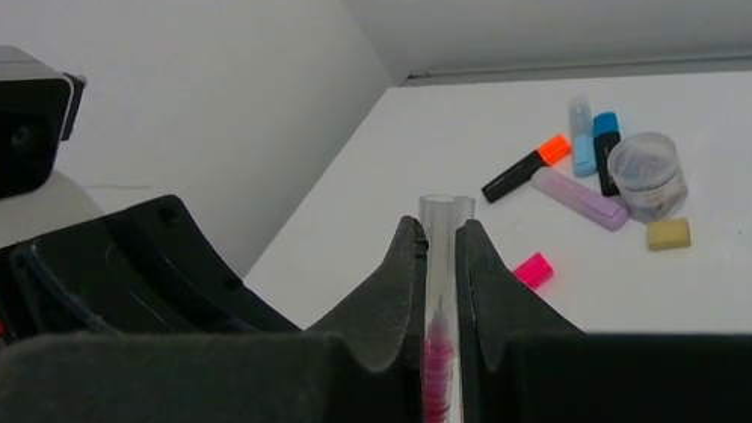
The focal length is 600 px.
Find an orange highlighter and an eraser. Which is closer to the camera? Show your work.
Orange highlighter: pixel (556, 148), depth ≈ 63.0 cm
Eraser: pixel (663, 234), depth ≈ 49.1 cm
Depths: 49.1 < 63.0
Closer: eraser
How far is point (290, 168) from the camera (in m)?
0.912
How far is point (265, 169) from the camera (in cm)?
87.8
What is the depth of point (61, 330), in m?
0.156
